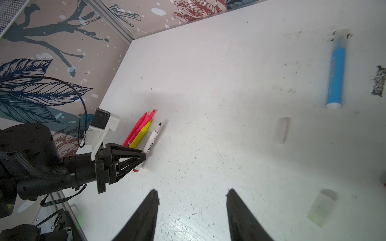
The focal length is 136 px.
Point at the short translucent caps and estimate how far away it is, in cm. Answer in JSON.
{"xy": [281, 130], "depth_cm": 23.0}
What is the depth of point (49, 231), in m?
0.447
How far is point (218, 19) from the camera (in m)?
0.417
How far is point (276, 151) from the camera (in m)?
0.223
